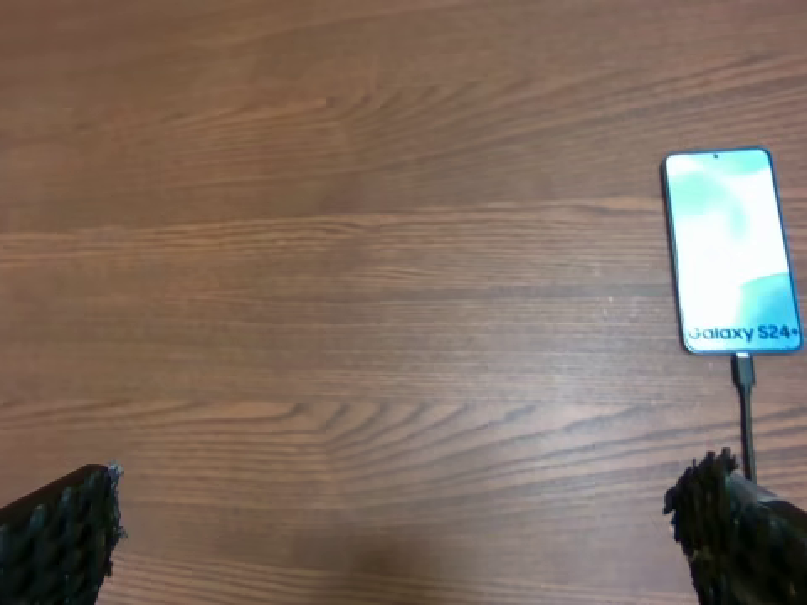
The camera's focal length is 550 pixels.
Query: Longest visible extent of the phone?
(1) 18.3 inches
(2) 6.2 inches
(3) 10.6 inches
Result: 2
